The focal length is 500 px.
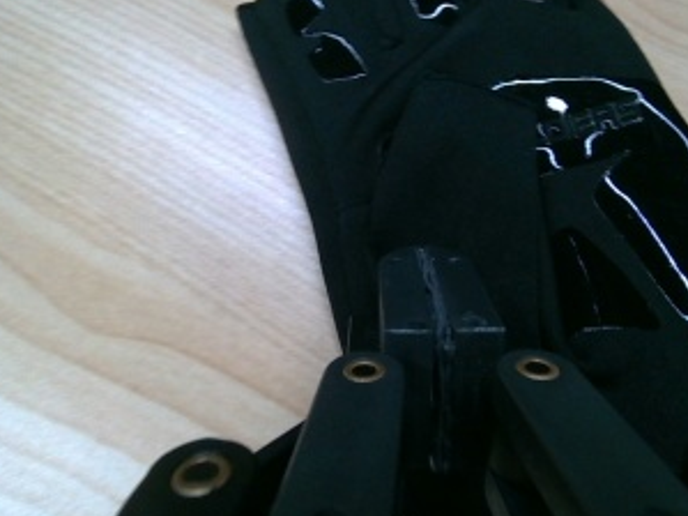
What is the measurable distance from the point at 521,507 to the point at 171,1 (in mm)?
159

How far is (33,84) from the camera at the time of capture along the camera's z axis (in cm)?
14.1

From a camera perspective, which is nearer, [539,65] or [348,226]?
[348,226]

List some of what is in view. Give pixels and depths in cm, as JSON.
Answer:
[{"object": "matt black cloth glove", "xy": [491, 173], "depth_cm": 11.0}]

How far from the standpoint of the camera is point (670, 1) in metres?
0.152

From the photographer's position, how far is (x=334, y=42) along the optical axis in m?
0.131

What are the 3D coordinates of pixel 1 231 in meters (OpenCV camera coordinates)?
(-0.082, -0.006, 0.125)

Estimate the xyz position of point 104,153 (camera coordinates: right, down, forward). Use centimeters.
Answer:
(-6.1, -2.7, 13.3)

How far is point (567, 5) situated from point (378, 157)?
0.080m

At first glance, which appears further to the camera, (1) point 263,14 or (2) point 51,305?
(1) point 263,14

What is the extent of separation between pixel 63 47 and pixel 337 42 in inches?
3.10

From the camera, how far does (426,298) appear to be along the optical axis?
0.267 ft

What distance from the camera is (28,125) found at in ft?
0.446

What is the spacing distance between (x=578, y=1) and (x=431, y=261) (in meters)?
0.104

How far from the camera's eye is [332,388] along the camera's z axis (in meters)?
0.066

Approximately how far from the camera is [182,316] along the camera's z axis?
0.117 meters

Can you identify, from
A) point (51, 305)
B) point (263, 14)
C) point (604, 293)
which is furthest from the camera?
point (263, 14)

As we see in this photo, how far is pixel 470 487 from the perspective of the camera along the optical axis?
7.5 centimetres
